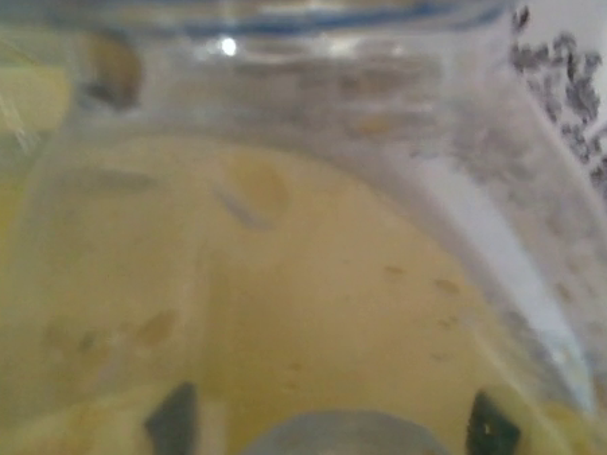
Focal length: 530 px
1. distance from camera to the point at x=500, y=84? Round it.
~22 centimetres
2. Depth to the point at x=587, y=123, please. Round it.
~22 centimetres
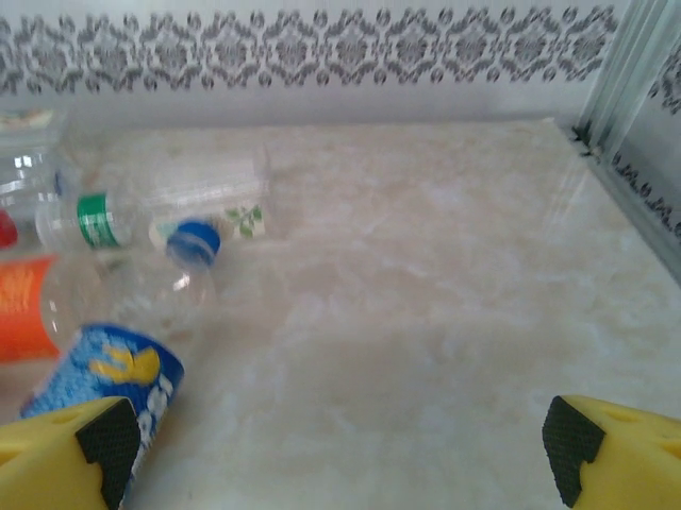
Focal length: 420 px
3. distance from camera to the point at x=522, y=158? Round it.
~40 centimetres
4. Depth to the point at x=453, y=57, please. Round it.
~42 centimetres
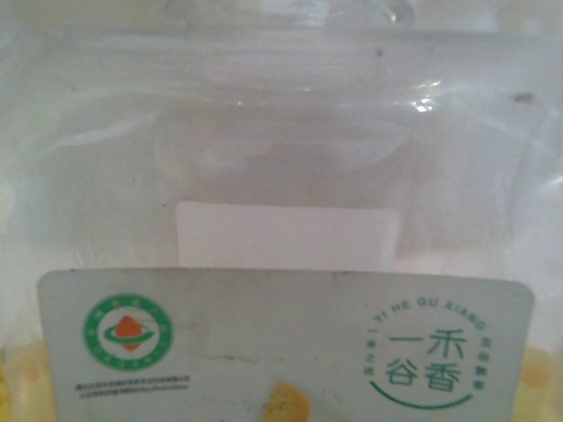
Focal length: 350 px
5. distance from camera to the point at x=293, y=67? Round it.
~11 centimetres
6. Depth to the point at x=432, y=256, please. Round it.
~12 centimetres
